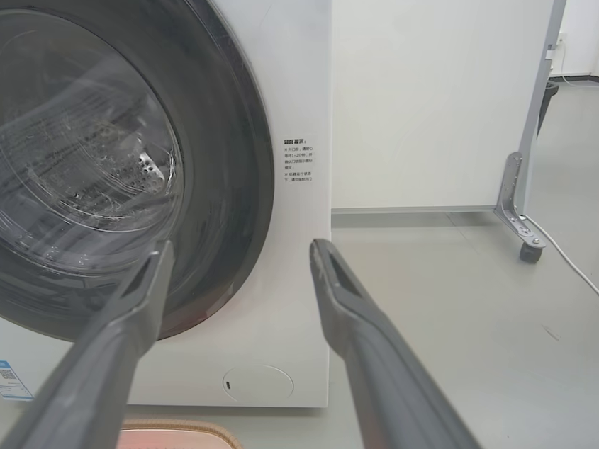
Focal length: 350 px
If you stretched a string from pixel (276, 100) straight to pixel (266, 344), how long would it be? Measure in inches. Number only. 14
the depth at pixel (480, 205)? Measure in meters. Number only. 1.12
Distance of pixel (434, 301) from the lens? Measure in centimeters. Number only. 87
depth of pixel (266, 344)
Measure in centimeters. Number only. 52
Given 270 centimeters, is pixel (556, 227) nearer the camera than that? Yes.
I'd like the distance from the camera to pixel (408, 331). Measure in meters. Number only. 0.78
